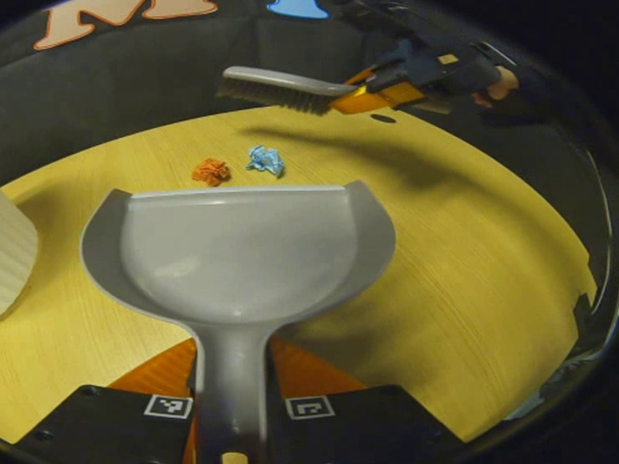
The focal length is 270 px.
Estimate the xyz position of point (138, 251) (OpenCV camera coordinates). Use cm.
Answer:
(-12.6, 1.6, 16.7)

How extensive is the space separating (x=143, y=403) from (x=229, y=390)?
0.043 metres

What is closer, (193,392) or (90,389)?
(90,389)

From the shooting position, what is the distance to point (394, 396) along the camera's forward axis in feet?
0.244

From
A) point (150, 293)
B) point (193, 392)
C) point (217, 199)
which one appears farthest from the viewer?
point (217, 199)

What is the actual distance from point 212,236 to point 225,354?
0.110 metres

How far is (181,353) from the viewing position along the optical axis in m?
0.102

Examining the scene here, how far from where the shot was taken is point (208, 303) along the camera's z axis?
159 millimetres

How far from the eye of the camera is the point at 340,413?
66mm

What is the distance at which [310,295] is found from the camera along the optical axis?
174 mm

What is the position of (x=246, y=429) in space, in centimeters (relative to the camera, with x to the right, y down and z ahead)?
(-1.9, 9.2, 7.8)

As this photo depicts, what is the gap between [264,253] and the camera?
0.189m

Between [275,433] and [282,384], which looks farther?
[282,384]

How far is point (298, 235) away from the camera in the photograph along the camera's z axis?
0.664 ft

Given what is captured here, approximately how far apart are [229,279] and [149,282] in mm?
58

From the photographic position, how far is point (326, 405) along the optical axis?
7.0 centimetres

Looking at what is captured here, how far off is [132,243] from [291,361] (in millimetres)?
153

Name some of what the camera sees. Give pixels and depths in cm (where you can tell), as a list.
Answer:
- broom (274,89)
- blue scrap (264,160)
- orange scrap (212,170)
- grey dustpan (238,251): 18.6 cm
- yellow desktop (458,259)
